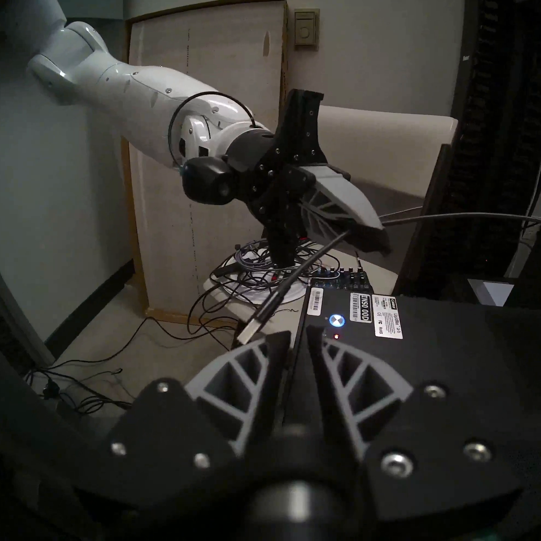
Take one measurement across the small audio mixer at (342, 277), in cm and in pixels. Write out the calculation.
True size ≈ 14.5 cm
Opposite edges: (314, 274), (369, 280)
Size in the image = √((369 - 314)² + (280 - 274)²) = 55 px
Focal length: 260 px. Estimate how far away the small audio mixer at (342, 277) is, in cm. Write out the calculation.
Depth = focal length × true size / size in the image = 260 × 14.5 / 55 = 68.5 cm
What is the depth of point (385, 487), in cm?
4.4
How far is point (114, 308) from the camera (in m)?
1.223
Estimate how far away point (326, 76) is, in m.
0.882
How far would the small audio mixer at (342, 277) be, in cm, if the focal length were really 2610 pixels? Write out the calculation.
Depth = focal length × true size / size in the image = 2610 × 14.5 / 55 = 688.1 cm
